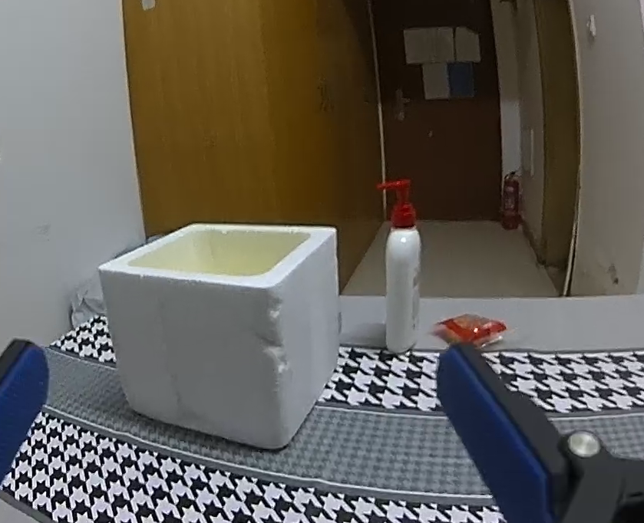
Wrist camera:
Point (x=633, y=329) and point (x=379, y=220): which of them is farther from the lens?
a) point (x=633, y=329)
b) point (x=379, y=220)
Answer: b
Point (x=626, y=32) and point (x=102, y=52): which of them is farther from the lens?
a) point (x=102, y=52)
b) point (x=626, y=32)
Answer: a
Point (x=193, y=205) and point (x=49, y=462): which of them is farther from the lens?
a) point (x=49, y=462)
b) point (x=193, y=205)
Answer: b
